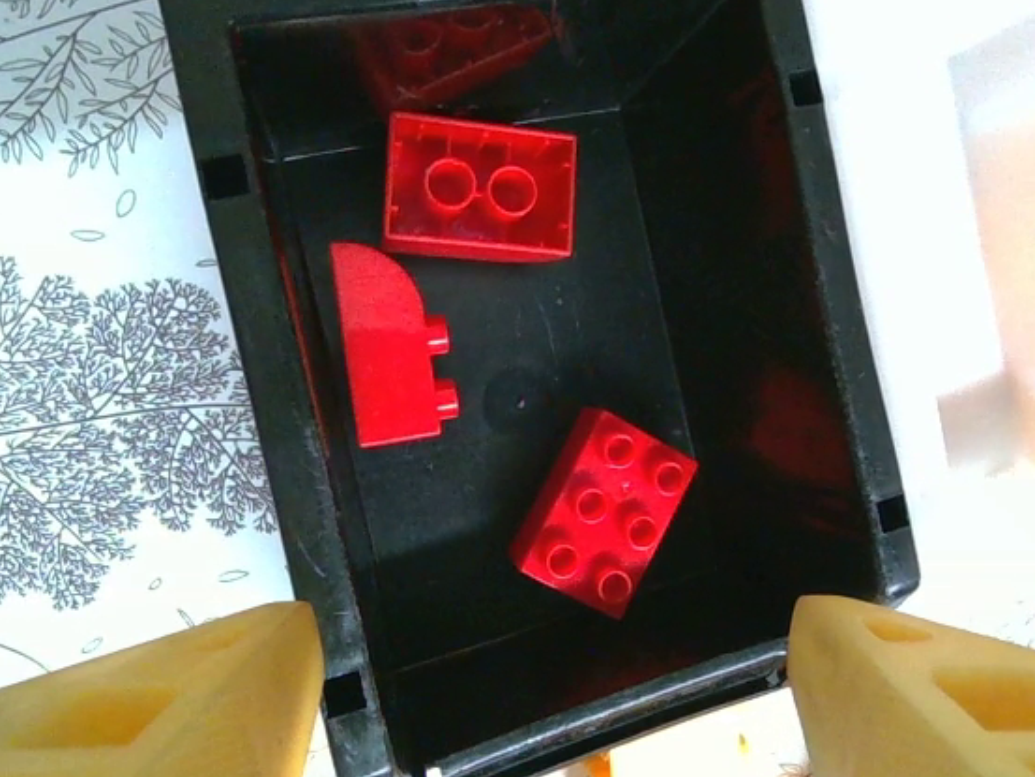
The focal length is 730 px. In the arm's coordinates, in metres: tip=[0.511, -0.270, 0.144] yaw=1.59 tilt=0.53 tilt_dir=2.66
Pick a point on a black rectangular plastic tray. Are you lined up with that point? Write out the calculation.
Black rectangular plastic tray: at (251, 345)
Going straight down, the gripper lands at: (443, 492)
Offset right in the image ~ -0.040 m
Offset up in the image ~ 0.039 m
Image right, in the arm's axes = (cos(yaw), sin(yaw)) = (cos(1.59), sin(1.59)) = (-0.019, 1.000)
Image up, in the arm's axes = (-sin(yaw), cos(yaw)) = (-1.000, -0.019)
Move = offset right * image right + offset up * image up = -0.040 * (-0.019, 1.000) + 0.039 * (-1.000, -0.019) = (-0.038, -0.041) m
Goal = tip + move = (0.511, -0.270) + (-0.038, -0.041) = (0.473, -0.311) m
Distance to move = sqrt((-0.038)**2 + (-0.041)**2) = 0.056 m
Lined up (within 0.02 m)? 0.056 >= 0.02, so no
